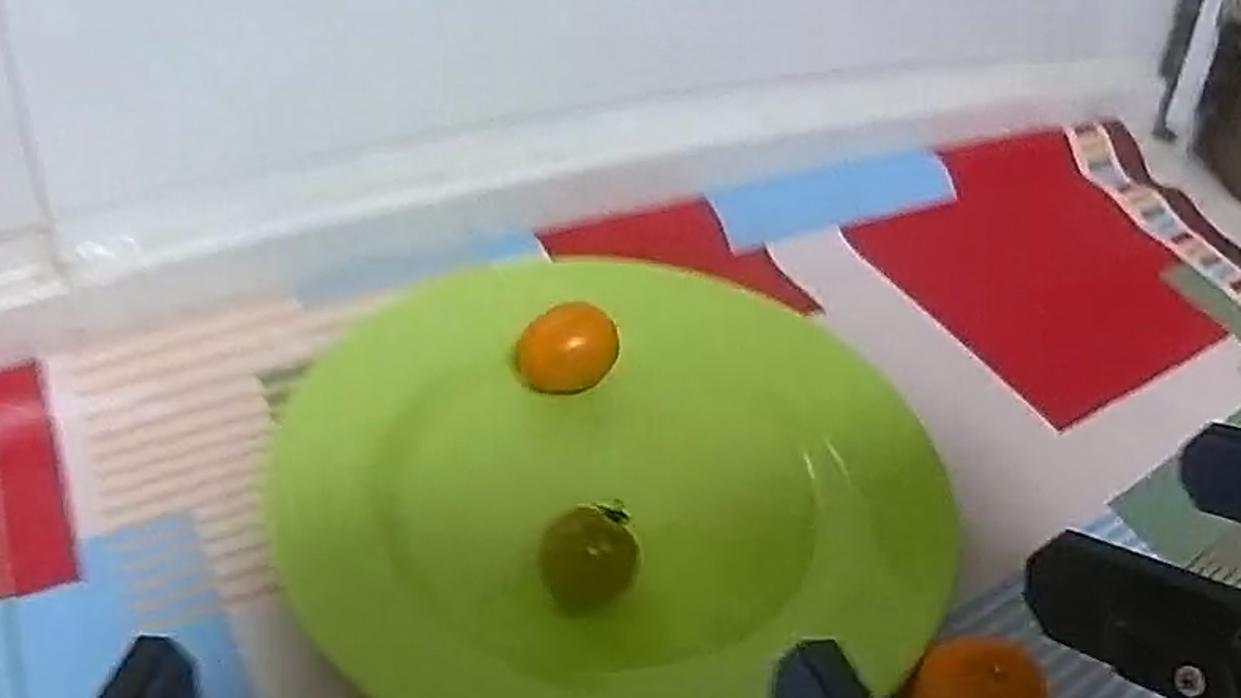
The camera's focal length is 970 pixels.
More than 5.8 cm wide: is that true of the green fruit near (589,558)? no
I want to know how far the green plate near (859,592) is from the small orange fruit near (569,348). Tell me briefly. About 12.9 cm apart.
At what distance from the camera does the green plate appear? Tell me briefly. About 26.9 cm.
